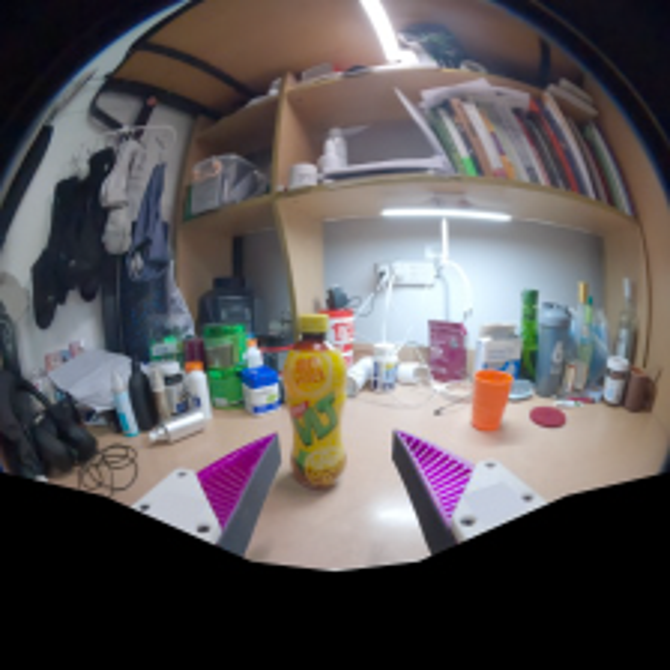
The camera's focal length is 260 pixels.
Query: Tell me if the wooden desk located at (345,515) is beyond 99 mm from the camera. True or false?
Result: true
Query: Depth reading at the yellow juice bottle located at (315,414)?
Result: The distance from the camera to the yellow juice bottle located at (315,414) is 255 mm.
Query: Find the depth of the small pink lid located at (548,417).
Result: The distance from the camera to the small pink lid located at (548,417) is 361 mm.
